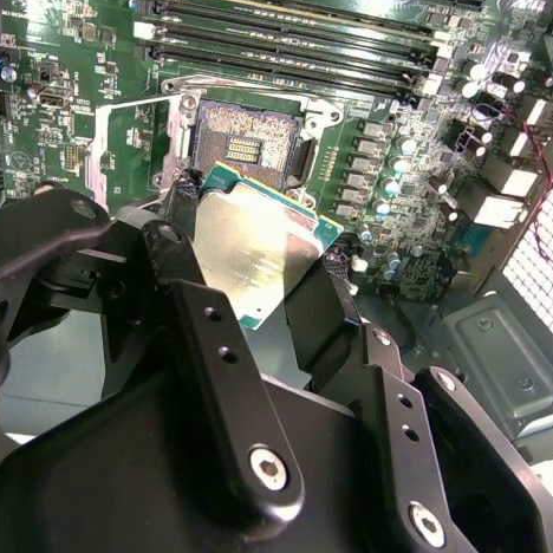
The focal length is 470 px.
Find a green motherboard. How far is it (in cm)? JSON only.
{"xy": [332, 92], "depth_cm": 25.6}
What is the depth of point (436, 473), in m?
0.078
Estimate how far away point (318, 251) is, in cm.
14.5
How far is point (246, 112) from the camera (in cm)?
26.2
